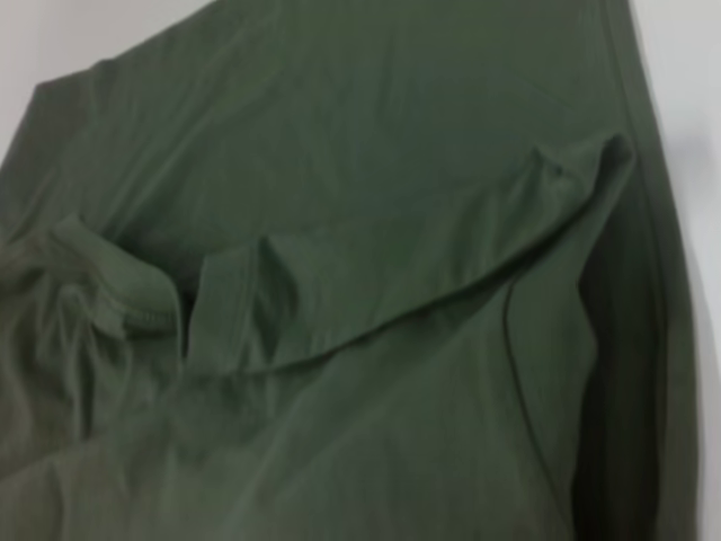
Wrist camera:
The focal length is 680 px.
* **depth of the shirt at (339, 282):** 12.0in
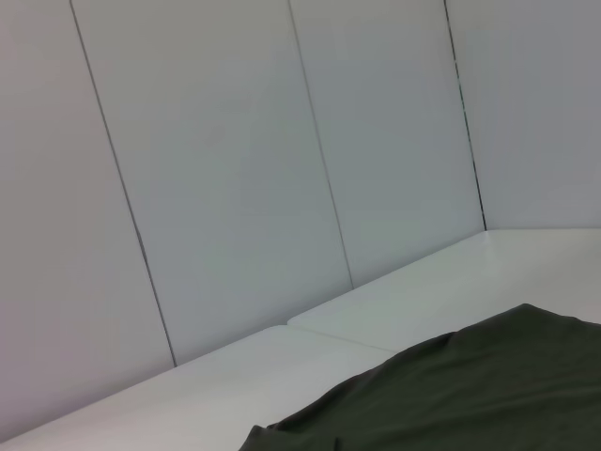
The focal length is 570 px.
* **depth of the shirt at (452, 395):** 23.8in
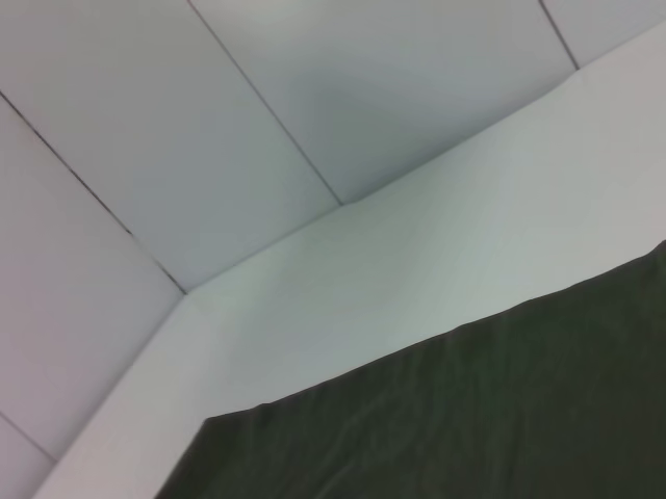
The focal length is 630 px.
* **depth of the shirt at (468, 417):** 16.6in
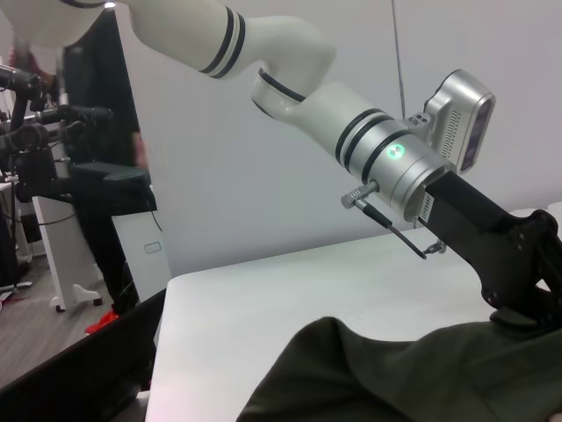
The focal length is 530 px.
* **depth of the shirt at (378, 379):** 15.2in
